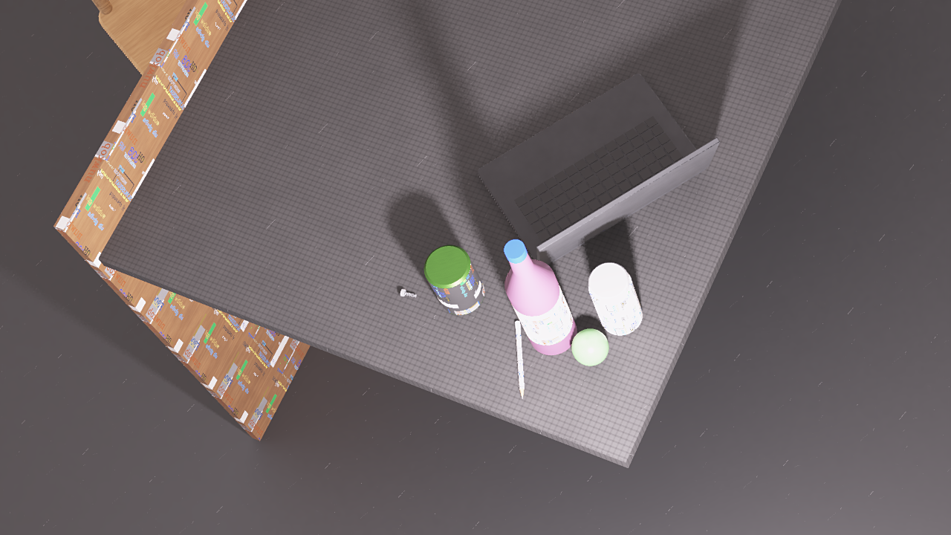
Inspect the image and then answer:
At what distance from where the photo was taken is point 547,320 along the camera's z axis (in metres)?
2.77

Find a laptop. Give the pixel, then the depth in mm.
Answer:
(593,169), 2993 mm

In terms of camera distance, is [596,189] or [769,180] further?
[769,180]

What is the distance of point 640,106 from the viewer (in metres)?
3.02

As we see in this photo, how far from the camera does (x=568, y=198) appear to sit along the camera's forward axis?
117.38 inches

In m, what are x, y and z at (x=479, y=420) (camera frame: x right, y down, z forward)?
(0.008, 0.313, 3.819)

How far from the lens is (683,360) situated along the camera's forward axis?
3777 mm

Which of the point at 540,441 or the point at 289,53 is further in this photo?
the point at 540,441

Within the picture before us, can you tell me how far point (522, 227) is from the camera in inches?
117.21

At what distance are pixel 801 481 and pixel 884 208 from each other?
0.61m

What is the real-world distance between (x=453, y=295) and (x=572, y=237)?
20.9cm

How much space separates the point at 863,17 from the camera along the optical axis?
158.46 inches

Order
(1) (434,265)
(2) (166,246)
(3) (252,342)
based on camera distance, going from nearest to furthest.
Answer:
(1) (434,265)
(2) (166,246)
(3) (252,342)

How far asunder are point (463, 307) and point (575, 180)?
279 millimetres

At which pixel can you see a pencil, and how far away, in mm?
(519,357), 2886 mm

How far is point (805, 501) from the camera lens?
141.65 inches

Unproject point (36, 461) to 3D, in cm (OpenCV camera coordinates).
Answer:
(-94.2, 41.7, 400.3)

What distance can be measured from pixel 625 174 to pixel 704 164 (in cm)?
13.7

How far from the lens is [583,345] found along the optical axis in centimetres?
281.9
